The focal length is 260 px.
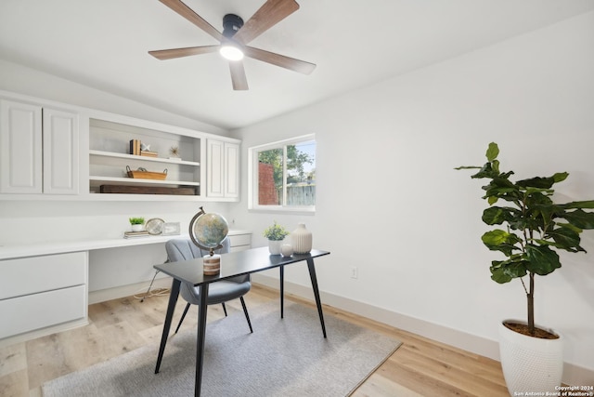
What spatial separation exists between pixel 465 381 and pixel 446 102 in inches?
84.8

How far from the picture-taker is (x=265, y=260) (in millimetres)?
2088

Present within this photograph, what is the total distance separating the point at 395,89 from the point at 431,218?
130cm

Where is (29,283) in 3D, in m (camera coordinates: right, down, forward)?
(-2.32, 0.73, 2.28)

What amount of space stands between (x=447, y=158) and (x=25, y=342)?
3.98 m

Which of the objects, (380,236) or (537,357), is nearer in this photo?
(537,357)

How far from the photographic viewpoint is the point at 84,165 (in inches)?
111

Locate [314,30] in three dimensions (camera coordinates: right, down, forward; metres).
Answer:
(0.13, -1.25, 1.96)

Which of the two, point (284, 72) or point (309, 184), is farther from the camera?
point (309, 184)

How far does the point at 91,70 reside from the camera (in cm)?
265

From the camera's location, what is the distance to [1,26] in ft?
6.72

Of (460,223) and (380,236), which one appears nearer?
(460,223)

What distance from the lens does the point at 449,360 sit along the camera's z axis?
6.68 ft

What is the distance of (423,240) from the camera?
242cm

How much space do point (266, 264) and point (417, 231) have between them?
1448 millimetres

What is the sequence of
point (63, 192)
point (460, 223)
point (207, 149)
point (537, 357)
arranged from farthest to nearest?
point (207, 149) → point (63, 192) → point (460, 223) → point (537, 357)

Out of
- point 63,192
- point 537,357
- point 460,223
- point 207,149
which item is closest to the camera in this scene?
point 537,357

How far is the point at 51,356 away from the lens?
2.07m

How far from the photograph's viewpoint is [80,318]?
2.54 metres

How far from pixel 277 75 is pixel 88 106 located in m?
2.25

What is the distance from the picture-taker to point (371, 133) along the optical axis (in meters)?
2.79

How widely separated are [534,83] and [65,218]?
4555mm

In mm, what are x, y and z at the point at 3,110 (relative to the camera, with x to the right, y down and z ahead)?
(-2654, -797, 2377)
